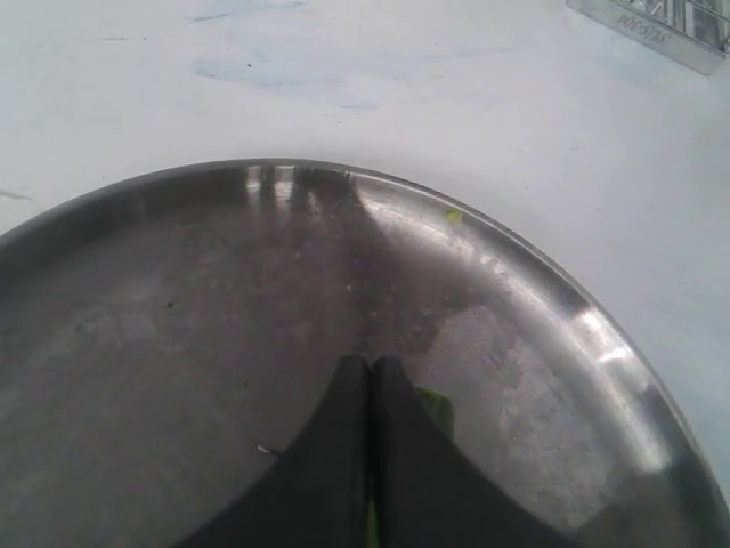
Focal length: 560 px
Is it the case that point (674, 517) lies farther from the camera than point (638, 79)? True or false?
False.

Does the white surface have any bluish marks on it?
Yes, there are faint bluish smudges on it near the top of the picture.

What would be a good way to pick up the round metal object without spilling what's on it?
Grip it by the raised rim and keep it level as you lift.

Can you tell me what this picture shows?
A round, shiny metal plate with a few green bits on it sits on a worn white surface, with dark gripper fingers reaching over it and part of a clear object in the top right corner.

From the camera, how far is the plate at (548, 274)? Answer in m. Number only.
0.216

